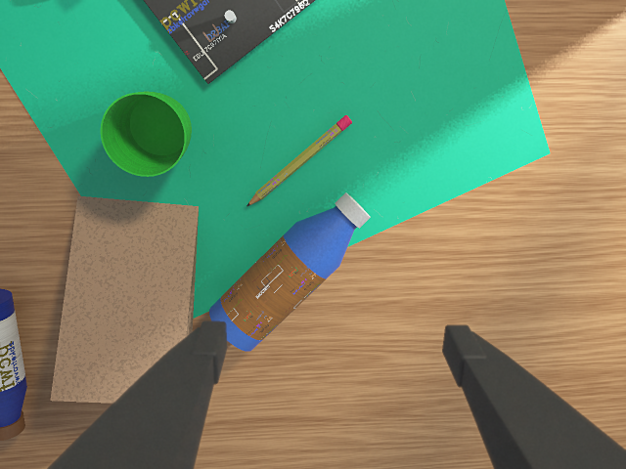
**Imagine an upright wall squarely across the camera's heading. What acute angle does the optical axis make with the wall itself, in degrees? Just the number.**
18

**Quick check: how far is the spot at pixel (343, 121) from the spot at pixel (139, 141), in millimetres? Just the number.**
172

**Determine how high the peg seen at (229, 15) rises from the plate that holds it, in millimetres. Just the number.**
23

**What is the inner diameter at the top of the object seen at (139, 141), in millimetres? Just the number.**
57

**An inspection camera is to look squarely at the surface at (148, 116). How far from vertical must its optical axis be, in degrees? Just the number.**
0

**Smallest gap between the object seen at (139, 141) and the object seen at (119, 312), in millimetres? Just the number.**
41

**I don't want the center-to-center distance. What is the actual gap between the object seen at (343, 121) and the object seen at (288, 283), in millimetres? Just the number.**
35

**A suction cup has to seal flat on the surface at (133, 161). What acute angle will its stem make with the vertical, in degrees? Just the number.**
87

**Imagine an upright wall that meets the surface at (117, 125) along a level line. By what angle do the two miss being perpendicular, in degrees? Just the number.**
85

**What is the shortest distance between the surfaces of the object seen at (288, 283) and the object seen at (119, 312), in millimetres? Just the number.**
17

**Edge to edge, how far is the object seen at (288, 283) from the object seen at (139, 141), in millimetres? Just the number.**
106

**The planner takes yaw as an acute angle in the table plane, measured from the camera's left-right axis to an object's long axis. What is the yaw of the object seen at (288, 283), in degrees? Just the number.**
45

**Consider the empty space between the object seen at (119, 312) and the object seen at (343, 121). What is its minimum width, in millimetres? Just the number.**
42

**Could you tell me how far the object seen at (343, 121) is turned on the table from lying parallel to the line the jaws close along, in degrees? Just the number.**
41

